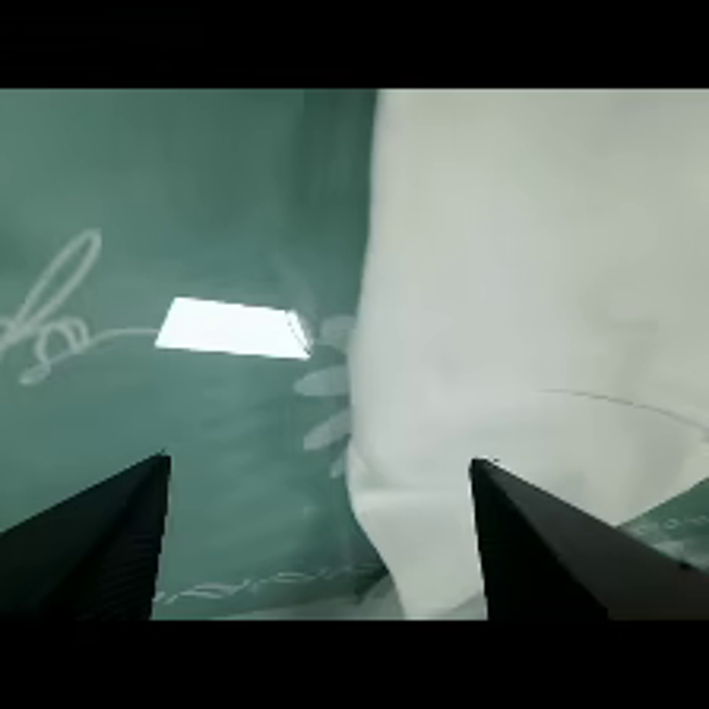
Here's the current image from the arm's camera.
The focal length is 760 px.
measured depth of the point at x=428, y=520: 33.4 centimeters
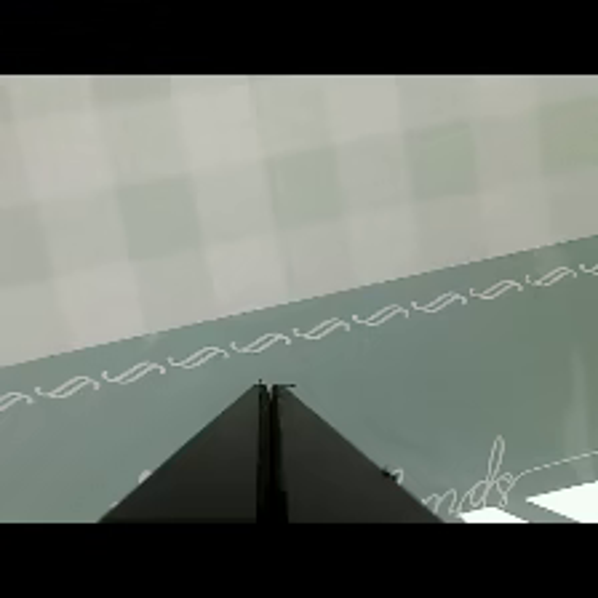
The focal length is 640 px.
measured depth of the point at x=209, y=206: 33.9 centimeters
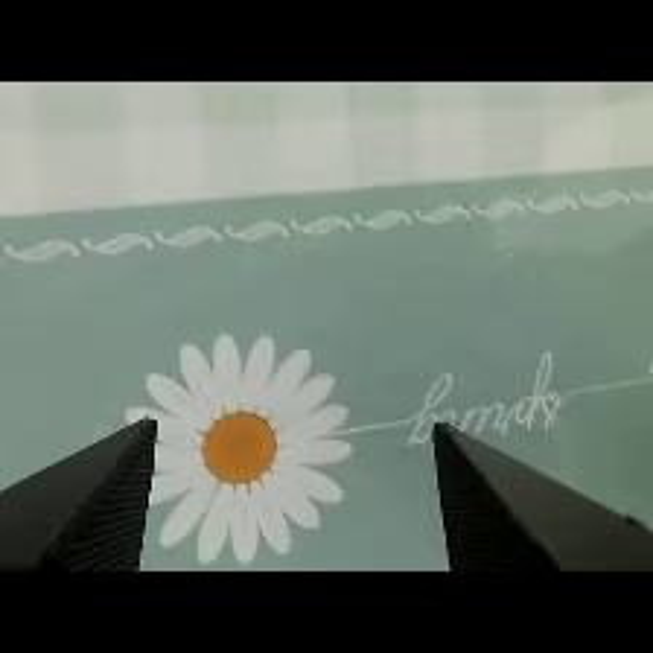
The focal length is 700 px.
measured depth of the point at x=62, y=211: 33.8 centimeters
